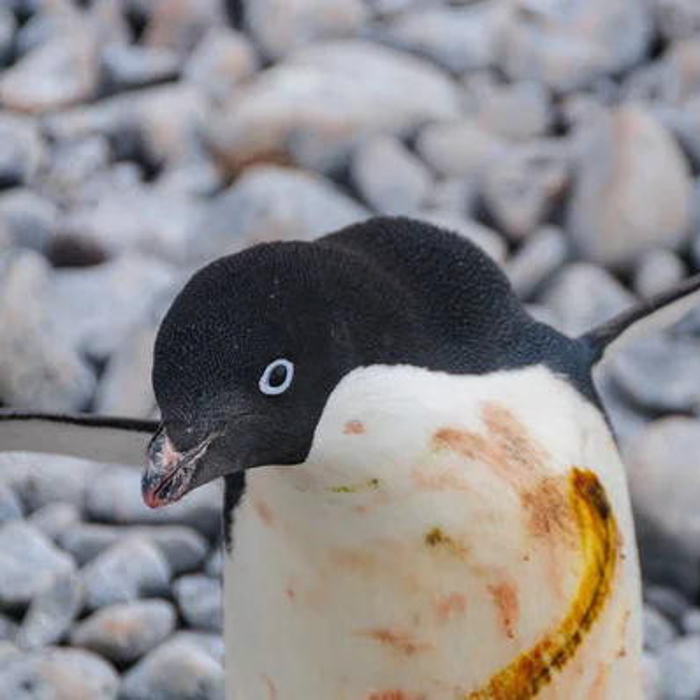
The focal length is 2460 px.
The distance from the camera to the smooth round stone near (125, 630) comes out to 101.0 cm.
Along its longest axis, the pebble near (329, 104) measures 13.9 cm.
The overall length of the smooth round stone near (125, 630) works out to 4.4 cm.
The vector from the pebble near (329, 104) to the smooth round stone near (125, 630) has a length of 45.5 cm.
